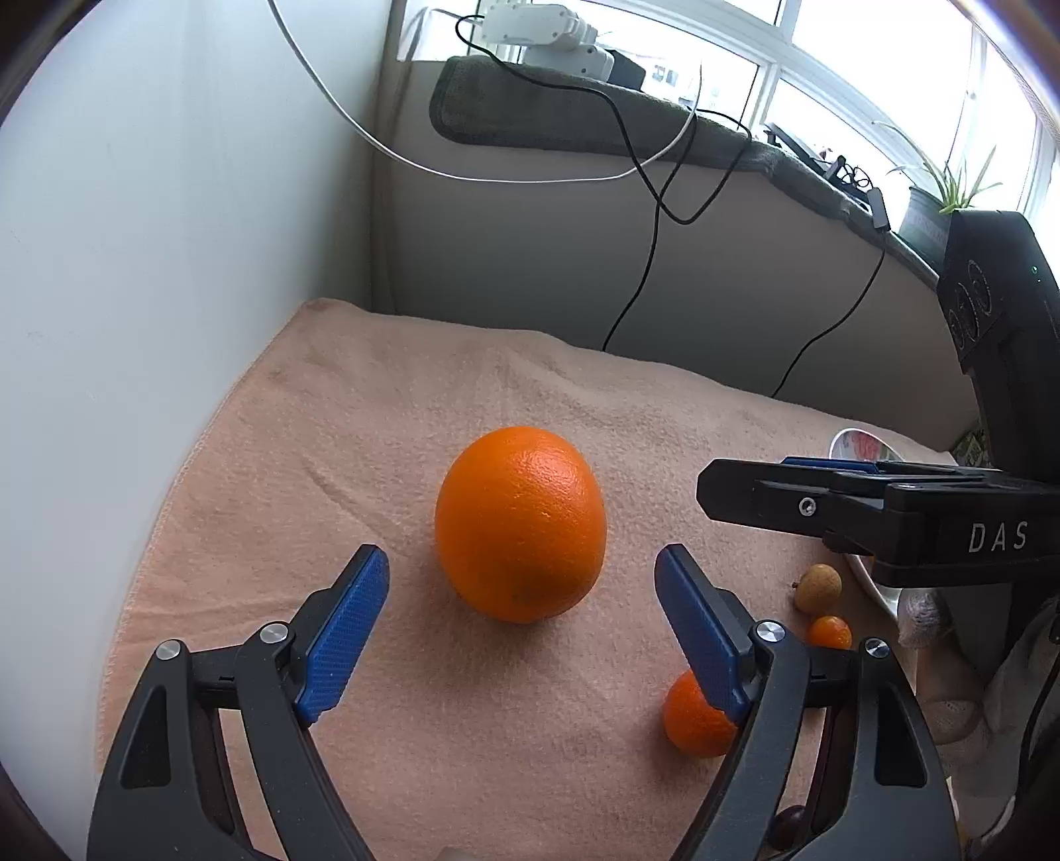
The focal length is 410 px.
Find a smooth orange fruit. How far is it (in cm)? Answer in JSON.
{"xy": [521, 521], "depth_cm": 12.6}
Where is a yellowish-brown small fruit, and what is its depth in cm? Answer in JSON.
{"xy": [819, 590], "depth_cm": 16.1}
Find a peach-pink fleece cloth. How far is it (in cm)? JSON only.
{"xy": [491, 740], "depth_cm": 11.8}
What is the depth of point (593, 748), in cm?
12.1
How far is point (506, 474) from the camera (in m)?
0.133
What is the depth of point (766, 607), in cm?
17.2
